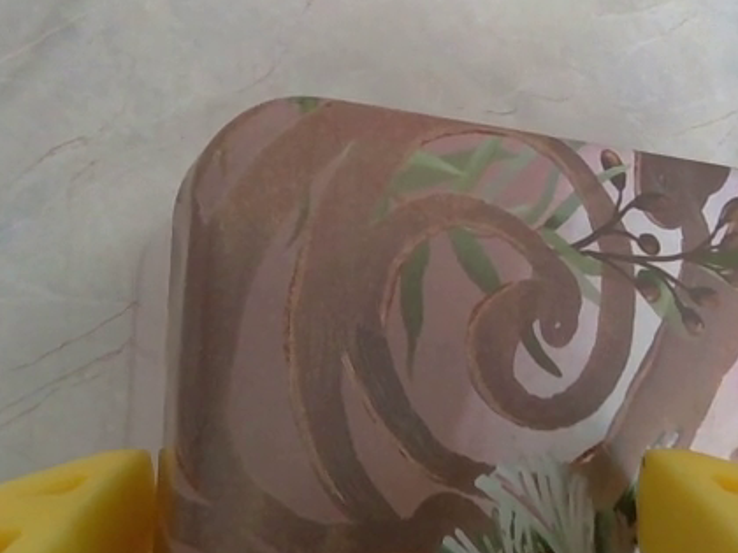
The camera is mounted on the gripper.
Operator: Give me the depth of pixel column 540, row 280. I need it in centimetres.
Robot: 9 cm
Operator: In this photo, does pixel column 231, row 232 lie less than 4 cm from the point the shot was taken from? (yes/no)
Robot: no
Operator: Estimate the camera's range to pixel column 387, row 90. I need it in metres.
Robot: 0.18 m
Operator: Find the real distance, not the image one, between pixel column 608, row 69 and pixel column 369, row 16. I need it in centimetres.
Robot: 8 cm
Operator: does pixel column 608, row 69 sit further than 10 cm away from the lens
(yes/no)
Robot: yes
